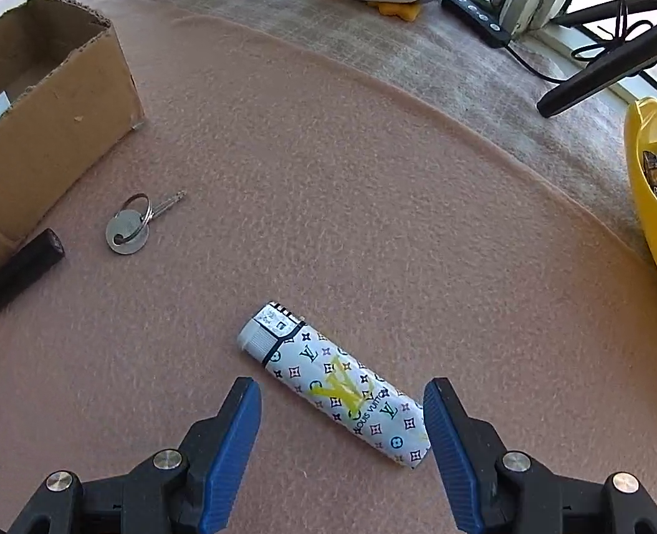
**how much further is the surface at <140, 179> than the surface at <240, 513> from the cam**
about 5.3 centimetres

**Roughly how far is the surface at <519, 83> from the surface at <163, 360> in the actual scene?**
about 27.7 centimetres

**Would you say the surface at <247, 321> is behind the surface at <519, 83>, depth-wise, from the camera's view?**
no

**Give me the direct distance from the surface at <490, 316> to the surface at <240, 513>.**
about 13.2 centimetres

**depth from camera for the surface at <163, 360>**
about 14.1 centimetres

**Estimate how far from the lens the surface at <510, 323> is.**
about 15.7 centimetres

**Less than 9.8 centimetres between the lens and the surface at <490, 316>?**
no

